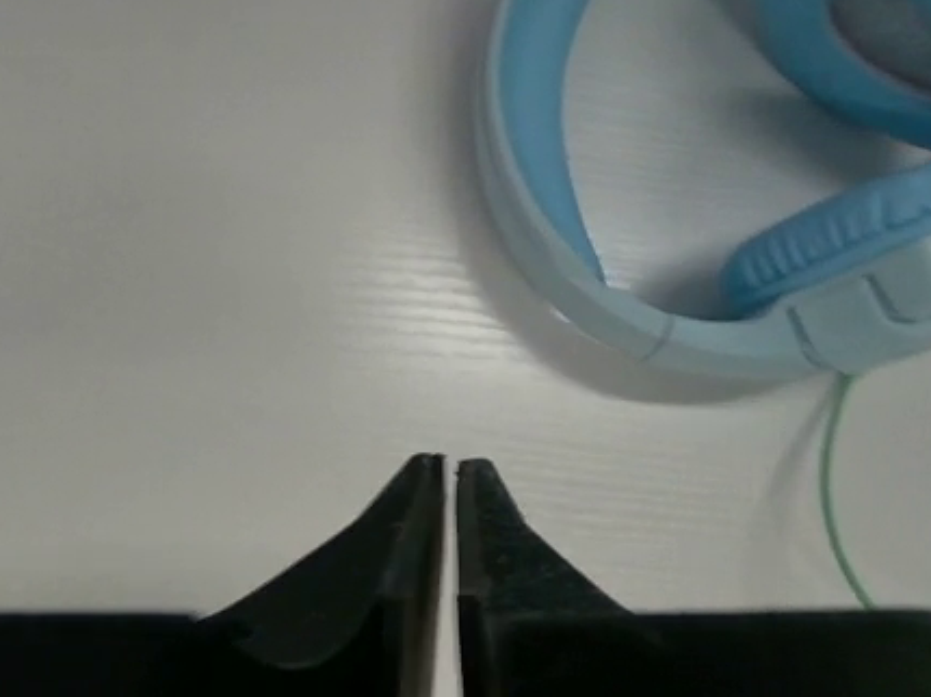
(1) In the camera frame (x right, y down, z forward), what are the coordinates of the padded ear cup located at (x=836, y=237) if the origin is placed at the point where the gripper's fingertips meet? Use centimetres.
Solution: (11.0, -5.8, 9.7)
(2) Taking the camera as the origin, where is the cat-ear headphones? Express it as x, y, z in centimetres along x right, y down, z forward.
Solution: (14.0, -12.0, 26.5)
